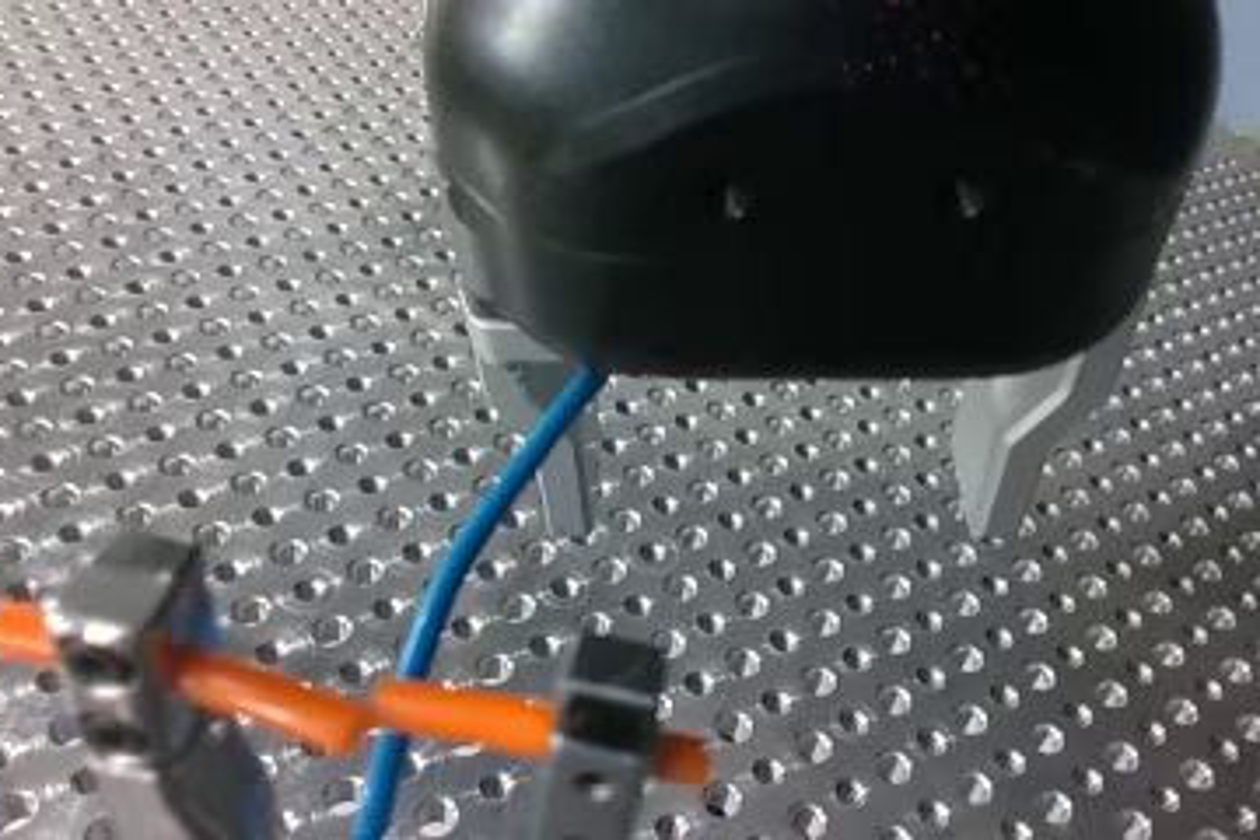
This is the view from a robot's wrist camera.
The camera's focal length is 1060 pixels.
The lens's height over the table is 8.6 inches.
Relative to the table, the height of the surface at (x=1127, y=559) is 0.0 inches.
